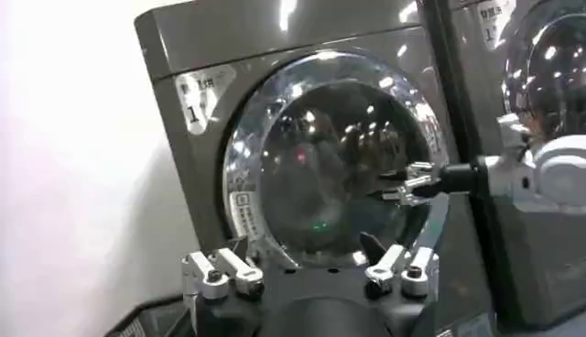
Input: Say the depth of the point at (469, 278).
(A) 1134 millimeters (B) 687 millimeters
Output: B
Input: Say the depth of the door at (330, 164).
(A) 1118 millimeters (B) 720 millimeters (C) 463 millimeters
Output: B
Input: Say the depth of the point at (398, 163).
(A) 348 millimeters (B) 725 millimeters (C) 167 millimeters
Output: B
